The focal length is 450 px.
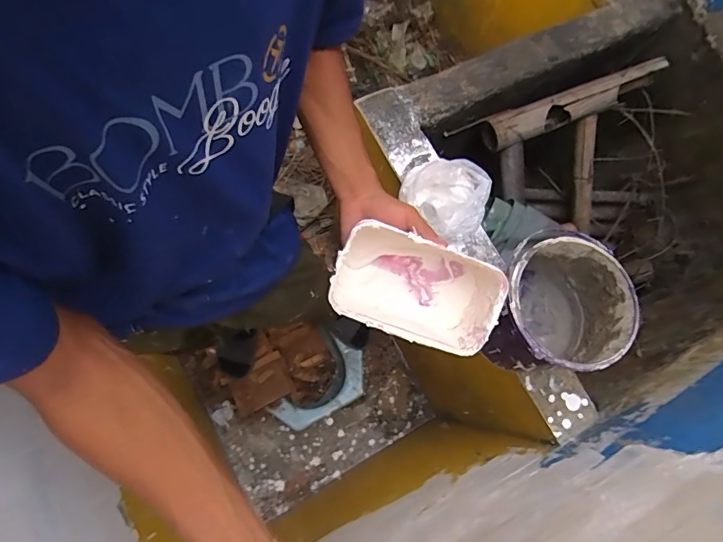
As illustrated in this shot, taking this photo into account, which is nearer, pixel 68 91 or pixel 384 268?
pixel 68 91

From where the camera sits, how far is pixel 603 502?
1.771ft

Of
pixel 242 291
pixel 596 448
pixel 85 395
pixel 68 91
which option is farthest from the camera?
pixel 596 448

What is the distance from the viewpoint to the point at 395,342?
1500 mm

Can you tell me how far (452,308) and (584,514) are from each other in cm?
29.3

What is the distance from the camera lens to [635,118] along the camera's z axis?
1171mm

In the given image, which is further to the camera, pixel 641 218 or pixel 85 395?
pixel 641 218

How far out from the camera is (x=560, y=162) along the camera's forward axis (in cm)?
127.1

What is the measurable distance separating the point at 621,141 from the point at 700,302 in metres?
0.604

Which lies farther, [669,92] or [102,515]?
[669,92]

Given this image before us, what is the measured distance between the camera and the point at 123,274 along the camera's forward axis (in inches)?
15.16

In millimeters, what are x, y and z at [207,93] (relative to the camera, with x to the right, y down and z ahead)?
(-102, -118, 298)

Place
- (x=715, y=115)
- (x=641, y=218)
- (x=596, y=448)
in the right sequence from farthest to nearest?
(x=641, y=218) > (x=715, y=115) > (x=596, y=448)

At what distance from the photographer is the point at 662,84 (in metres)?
1.238

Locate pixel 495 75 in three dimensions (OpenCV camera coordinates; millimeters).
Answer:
(293, -428, 984)

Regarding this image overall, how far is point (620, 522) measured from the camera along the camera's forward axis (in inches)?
19.27

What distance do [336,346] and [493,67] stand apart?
0.964m

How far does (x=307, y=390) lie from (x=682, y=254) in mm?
1323

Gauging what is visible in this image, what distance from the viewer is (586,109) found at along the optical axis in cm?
112.8

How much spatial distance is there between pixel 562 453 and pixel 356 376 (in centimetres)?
82.0

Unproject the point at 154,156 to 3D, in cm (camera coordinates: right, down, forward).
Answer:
(-13.7, -7.6, 29.7)

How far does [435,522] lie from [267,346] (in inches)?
34.92

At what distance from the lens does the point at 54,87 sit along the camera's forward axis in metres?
0.218
